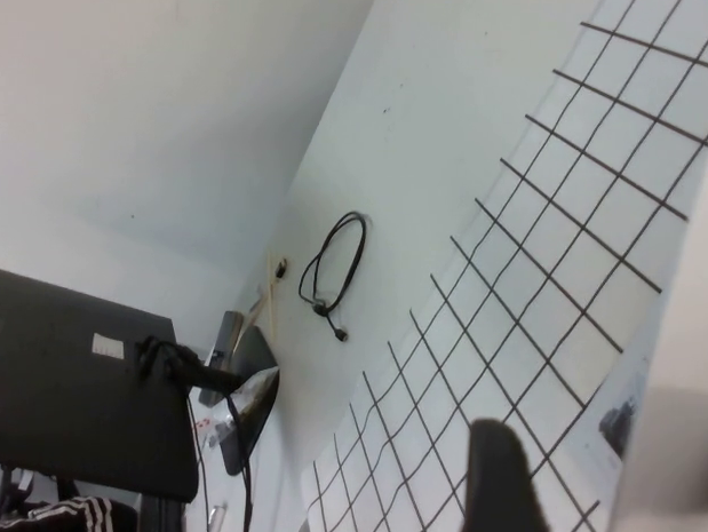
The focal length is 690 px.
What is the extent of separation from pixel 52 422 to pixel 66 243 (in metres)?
0.717

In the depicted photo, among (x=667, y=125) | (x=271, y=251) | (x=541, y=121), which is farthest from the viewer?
(x=271, y=251)

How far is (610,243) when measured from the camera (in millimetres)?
465

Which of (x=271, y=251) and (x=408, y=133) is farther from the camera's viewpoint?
(x=271, y=251)

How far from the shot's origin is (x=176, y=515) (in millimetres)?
1108

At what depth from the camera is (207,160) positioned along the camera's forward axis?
4.461 ft

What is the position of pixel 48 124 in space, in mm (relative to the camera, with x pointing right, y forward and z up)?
(-544, 1255, 253)

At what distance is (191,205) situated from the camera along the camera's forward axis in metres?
1.401

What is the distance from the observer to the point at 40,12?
3.800 feet

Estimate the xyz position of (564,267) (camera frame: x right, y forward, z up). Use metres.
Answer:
(0.150, 0.497, -0.001)

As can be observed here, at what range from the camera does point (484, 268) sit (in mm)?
587

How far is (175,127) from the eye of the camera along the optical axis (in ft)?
4.300

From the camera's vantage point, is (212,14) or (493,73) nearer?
(493,73)

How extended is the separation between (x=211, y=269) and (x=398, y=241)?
0.816m

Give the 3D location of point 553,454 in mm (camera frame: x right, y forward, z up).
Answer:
(126, 437, -119)

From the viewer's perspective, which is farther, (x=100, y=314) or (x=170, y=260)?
(x=170, y=260)

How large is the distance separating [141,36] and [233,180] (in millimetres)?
313

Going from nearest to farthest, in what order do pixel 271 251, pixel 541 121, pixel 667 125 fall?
1. pixel 667 125
2. pixel 541 121
3. pixel 271 251

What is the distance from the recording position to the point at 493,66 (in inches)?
27.95

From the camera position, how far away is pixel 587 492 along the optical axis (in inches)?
15.84

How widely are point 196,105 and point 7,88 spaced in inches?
12.42

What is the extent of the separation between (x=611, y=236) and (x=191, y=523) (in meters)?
0.804

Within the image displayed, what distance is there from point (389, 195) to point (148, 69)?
0.638 metres
